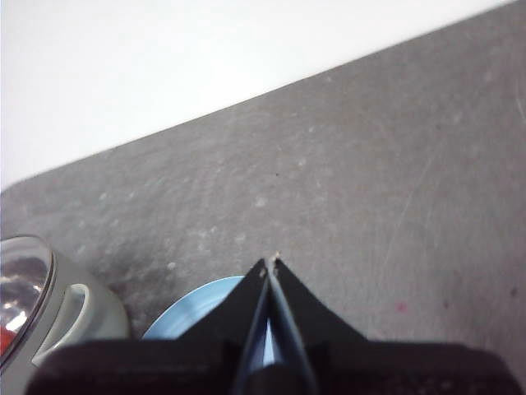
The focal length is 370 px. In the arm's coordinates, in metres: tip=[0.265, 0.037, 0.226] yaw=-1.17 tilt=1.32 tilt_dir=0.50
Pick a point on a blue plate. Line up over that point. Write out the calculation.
Blue plate: pixel (203, 299)
Where the gripper would land: below the picture
Error right in the picture ~ -0.149 m
Error up in the picture ~ 0.166 m
Picture right, in the arm's axes = (cos(yaw), sin(yaw)) = (cos(-1.17), sin(-1.17)) = (0.390, -0.921)
Picture up, in the arm's axes = (-sin(yaw), cos(yaw)) = (0.921, 0.390)
Move = error right * picture right + error up * picture up = -0.149 * (0.390, -0.921) + 0.166 * (0.921, 0.390) = (0.095, 0.202) m
Target = tip + move = (0.265, 0.037) + (0.095, 0.202) = (0.360, 0.239) m
Distance to move = sqrt(0.095**2 + 0.202**2) = 0.223 m
Already lined up (within 0.02 m)? 0.223 >= 0.02, so no
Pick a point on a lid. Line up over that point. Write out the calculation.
Lid: pixel (26, 263)
Where the gripper would land: below the picture
Error right in the picture ~ -0.321 m
Error up in the picture ~ 0.191 m
Picture right, in the arm's axes = (cos(yaw), sin(yaw)) = (cos(-1.17), sin(-1.17)) = (0.390, -0.921)
Picture up, in the arm's axes = (-sin(yaw), cos(yaw)) = (0.921, 0.390)
Move = error right * picture right + error up * picture up = -0.321 * (0.390, -0.921) + 0.191 * (0.921, 0.390) = (0.051, 0.370) m
Target = tip + move = (0.265, 0.037) + (0.051, 0.370) = (0.316, 0.407) m
Distance to move = sqrt(0.051**2 + 0.370**2) = 0.373 m
Already lined up (within 0.02 m)? 0.373 >= 0.02, so no
